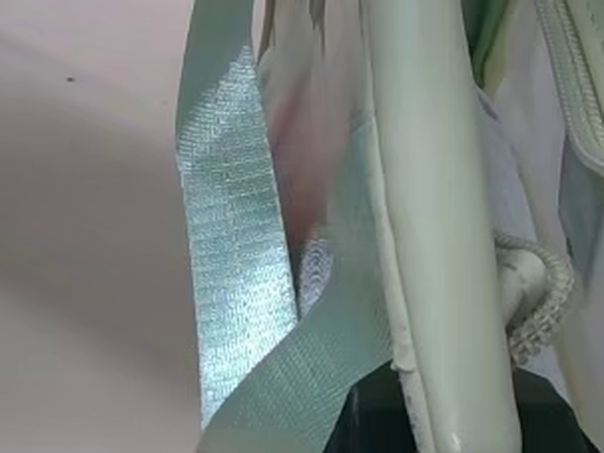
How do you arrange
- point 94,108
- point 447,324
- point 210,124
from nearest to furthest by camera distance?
point 447,324, point 210,124, point 94,108

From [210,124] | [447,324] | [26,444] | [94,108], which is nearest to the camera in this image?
[447,324]

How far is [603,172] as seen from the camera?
3.85 inches

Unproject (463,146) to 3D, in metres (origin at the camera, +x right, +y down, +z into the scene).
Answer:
(0.017, -0.008, 0.082)

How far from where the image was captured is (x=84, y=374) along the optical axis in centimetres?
22.7

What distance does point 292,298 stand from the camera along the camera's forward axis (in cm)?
12.9

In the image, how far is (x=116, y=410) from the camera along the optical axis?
0.720 ft

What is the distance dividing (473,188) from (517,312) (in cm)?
1.6

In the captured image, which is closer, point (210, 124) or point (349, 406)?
point (349, 406)

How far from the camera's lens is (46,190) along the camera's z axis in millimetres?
275

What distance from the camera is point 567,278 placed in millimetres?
90

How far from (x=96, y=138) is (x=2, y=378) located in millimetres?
104

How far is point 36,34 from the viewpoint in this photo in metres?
0.333

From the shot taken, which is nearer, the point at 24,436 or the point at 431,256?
the point at 431,256

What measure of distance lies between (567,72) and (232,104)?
0.074 m

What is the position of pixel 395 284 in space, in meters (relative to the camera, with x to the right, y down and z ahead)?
(0.009, 0.006, 0.077)

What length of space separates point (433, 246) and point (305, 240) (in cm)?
6.5

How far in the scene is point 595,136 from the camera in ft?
0.342

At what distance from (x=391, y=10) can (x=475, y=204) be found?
0.089 feet

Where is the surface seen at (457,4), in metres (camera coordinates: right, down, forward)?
(0.018, -0.026, 0.093)

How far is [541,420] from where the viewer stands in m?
0.071

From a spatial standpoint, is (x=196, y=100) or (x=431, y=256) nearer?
(x=431, y=256)

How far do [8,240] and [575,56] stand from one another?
0.196m
